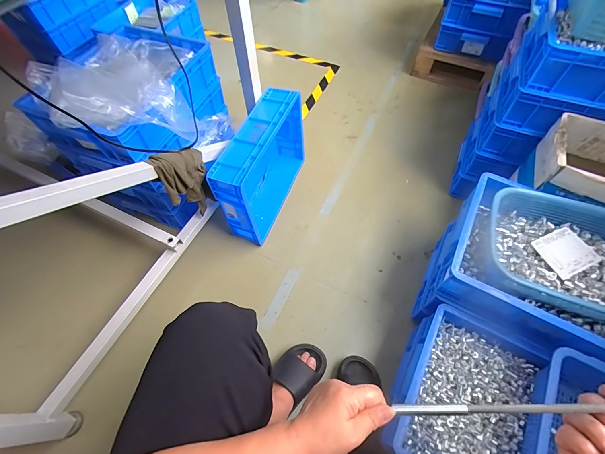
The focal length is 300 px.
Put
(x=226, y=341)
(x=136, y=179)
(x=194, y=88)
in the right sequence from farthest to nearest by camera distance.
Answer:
(x=194, y=88), (x=136, y=179), (x=226, y=341)

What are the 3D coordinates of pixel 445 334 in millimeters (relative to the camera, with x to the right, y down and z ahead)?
(309, 233, 642)

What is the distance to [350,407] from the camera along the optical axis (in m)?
0.342

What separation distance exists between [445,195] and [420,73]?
0.713 meters

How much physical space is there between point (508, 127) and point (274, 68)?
1009 mm

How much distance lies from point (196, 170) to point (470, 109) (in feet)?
3.899

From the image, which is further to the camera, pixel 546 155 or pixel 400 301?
pixel 400 301

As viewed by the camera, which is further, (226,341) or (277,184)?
(277,184)

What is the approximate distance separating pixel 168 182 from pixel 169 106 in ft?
0.541

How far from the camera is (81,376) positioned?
652mm

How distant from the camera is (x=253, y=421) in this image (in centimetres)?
38.7

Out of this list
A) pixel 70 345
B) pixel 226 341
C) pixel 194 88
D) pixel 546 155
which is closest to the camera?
pixel 226 341

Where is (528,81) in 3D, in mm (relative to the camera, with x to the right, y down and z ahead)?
(542, -348, 711)

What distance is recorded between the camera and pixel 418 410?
1.120 feet

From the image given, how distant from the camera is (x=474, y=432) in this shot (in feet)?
1.771

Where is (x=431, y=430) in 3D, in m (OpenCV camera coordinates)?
(0.236, 0.372, 0.542)

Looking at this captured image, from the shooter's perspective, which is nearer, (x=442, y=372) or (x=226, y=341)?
(x=226, y=341)

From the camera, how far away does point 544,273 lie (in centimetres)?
59.9

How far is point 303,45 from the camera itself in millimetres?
1695

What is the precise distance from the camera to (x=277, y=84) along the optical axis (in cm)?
132.7

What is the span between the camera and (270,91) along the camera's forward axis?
90.5 centimetres

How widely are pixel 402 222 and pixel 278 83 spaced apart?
32.85 inches

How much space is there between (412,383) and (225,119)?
843mm
